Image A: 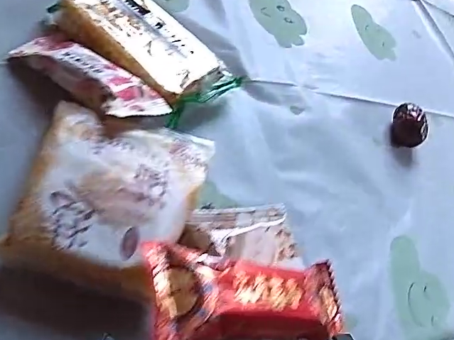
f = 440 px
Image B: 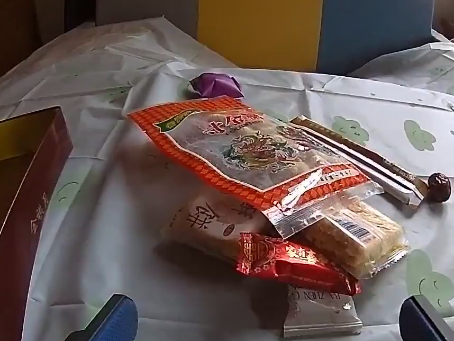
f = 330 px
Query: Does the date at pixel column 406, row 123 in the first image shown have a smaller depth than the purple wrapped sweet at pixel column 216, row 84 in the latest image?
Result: yes
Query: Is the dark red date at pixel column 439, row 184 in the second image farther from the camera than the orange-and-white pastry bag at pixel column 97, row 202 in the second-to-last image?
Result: yes
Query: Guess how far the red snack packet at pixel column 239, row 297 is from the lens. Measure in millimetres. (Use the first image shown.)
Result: 141 millimeters
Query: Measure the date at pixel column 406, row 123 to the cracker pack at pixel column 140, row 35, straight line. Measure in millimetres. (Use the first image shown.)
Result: 176 millimeters
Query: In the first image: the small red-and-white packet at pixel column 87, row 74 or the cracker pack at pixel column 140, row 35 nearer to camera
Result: the small red-and-white packet
